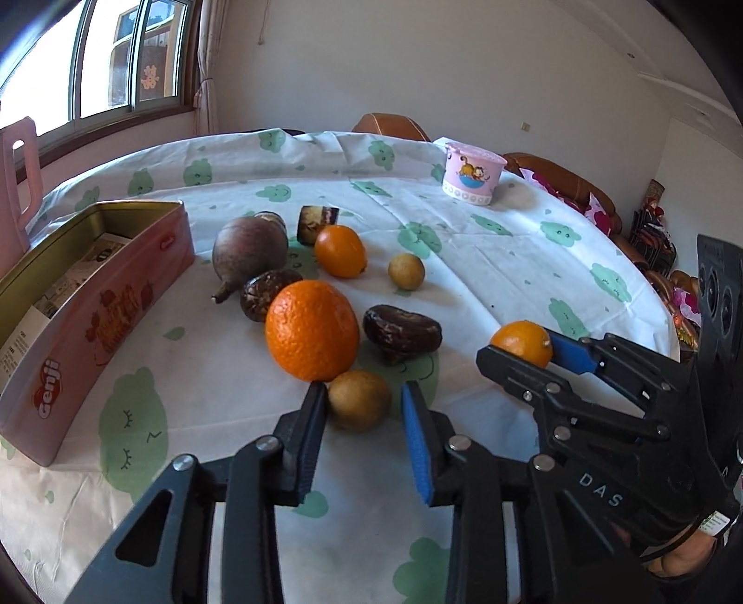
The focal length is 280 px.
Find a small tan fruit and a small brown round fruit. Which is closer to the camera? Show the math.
Small tan fruit: at (407, 272), depth ≈ 19.0 cm
Small brown round fruit: at (360, 404), depth ≈ 10.6 cm
Compare the depths: 10.6 < 19.0
Closer to the camera: small brown round fruit
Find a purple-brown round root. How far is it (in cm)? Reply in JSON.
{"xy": [249, 249], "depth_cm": 14.5}
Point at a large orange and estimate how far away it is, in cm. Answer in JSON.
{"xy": [312, 330], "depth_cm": 11.1}
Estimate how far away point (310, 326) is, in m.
0.111
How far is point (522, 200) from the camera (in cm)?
39.4
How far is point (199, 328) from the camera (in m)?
0.145
